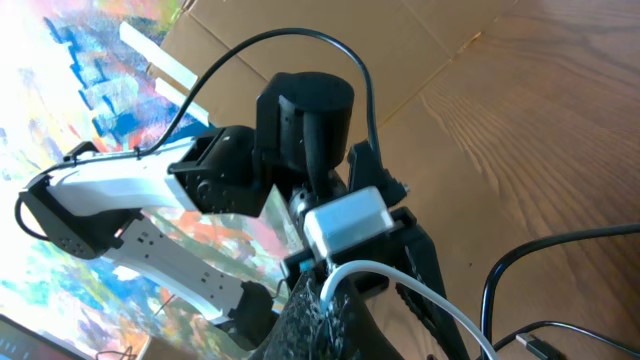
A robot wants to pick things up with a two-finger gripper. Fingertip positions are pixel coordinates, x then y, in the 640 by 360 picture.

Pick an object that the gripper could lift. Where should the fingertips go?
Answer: [[491, 259], [527, 280]]

